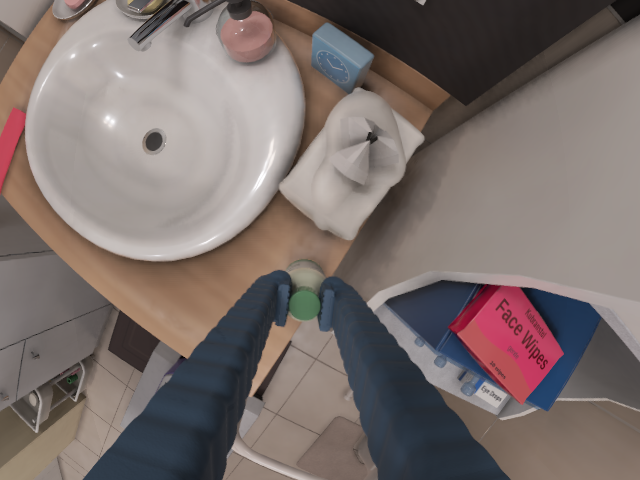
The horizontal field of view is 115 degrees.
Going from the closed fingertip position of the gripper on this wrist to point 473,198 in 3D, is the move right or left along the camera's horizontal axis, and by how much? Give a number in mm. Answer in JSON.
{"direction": "right", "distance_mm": 158}

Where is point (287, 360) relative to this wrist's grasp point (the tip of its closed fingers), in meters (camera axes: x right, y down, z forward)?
(-0.122, 0.449, 0.968)

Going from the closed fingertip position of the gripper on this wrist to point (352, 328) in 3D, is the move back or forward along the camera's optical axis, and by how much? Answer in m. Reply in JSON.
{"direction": "back", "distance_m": 0.118}

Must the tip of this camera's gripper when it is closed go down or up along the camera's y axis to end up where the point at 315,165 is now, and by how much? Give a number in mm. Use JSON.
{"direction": "up", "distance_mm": 144}

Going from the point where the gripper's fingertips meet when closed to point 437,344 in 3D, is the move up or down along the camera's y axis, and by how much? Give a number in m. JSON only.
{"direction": "down", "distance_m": 0.029}

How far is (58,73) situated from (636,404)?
109.3 cm

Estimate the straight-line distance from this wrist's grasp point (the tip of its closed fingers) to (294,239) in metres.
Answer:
0.146

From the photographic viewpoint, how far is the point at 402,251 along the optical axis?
38.3 centimetres

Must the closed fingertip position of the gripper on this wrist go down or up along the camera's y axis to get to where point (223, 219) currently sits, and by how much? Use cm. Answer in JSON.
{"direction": "up", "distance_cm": 8.3}

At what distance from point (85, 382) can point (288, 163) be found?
153.2cm

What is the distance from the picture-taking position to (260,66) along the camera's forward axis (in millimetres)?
399

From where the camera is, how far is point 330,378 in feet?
4.192

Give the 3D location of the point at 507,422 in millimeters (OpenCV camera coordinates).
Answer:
(440, 428, 570)

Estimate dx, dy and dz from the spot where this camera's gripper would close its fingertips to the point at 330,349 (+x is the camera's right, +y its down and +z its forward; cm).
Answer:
(5.8, 40.0, 97.5)

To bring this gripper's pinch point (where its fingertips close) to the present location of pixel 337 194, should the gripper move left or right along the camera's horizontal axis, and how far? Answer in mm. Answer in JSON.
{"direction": "right", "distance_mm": 35}

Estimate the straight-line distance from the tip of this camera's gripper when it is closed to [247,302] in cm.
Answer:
10.7

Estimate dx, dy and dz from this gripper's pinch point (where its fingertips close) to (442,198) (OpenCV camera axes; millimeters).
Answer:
(158, -105, 55)

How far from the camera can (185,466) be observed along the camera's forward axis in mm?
53

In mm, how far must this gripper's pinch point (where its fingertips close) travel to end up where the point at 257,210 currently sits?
164

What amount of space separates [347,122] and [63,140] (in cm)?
53.1
